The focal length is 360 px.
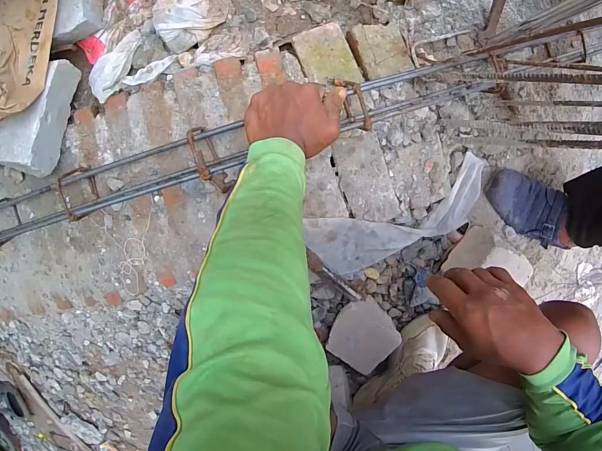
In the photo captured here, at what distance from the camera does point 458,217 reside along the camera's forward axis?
1.924 feet

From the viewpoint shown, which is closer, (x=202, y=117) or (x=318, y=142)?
(x=318, y=142)

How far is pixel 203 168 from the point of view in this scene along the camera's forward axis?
0.43m

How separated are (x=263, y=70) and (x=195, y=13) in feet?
0.53

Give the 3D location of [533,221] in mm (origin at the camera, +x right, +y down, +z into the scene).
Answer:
(422, 15, 563)

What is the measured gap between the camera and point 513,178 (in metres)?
0.56

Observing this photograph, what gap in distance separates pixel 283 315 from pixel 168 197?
37.2cm

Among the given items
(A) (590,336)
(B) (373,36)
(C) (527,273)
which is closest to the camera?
(A) (590,336)

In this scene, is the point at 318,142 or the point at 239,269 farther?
the point at 318,142

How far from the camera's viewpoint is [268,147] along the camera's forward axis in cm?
36.1

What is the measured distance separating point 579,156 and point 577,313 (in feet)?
1.29

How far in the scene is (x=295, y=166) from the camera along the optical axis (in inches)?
13.87

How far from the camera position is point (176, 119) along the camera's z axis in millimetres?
507

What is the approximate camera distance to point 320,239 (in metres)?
0.57

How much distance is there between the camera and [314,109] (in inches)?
15.20

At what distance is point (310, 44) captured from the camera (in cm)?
49.4

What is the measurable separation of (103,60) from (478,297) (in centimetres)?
60.8

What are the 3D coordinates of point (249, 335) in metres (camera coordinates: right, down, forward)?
(-0.032, 0.067, 0.209)

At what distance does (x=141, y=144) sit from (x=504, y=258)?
0.64m

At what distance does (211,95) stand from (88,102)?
9.54 inches

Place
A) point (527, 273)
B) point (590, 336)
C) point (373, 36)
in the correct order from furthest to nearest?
point (527, 273)
point (373, 36)
point (590, 336)

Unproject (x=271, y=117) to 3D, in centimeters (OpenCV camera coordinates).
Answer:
(-3.6, -12.2, 39.6)

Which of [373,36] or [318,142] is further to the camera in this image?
[373,36]
